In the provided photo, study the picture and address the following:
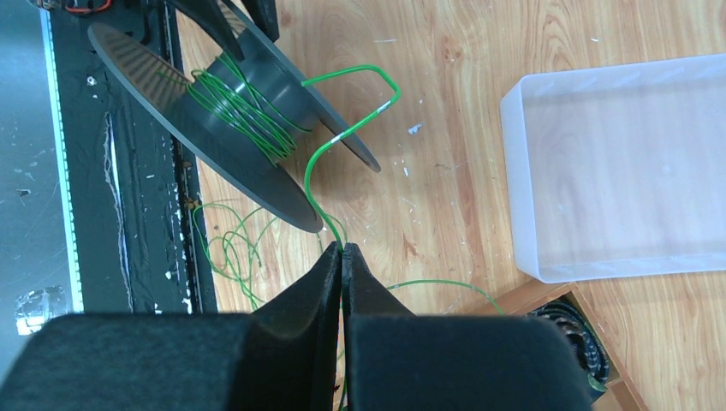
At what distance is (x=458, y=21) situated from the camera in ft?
1.19

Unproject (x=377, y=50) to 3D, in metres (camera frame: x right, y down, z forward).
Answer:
(0.017, -0.153, 0.368)

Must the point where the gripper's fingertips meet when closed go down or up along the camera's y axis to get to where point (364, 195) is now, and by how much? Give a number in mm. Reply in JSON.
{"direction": "up", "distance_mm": 27}

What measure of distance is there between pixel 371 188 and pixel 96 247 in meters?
0.30

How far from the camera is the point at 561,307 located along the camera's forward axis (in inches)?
12.35

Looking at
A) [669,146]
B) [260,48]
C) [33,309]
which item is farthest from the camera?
[33,309]

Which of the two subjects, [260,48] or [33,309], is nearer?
[260,48]

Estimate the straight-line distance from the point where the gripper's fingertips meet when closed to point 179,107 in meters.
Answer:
0.14

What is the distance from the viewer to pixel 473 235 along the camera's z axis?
1.175 ft

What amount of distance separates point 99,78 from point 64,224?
160mm

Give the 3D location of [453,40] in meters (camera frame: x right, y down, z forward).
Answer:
(0.092, -0.160, 0.362)

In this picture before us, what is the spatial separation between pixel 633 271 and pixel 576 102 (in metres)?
0.16

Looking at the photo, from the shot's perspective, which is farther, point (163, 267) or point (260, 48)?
point (163, 267)

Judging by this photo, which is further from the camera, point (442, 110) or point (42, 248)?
point (42, 248)

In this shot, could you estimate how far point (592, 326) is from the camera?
302 mm

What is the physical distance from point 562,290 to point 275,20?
29.6 cm

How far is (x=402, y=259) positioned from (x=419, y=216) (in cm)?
4.5

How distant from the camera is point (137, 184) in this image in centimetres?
38.5

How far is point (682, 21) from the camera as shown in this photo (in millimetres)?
344

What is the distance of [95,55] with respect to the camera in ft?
1.27

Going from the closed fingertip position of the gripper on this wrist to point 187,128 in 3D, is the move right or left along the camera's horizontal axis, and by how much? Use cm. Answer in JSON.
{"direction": "left", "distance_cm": 8.6}

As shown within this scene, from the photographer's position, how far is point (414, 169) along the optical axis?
0.36 meters

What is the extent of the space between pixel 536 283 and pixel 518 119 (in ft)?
0.49

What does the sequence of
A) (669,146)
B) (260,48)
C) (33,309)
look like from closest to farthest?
(260,48) < (669,146) < (33,309)

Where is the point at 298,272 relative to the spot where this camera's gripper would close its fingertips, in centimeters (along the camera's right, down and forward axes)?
(-5.6, 5.0, 22.2)

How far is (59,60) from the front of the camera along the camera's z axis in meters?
0.39

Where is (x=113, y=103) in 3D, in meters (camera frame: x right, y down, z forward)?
(-0.261, -0.106, 0.386)
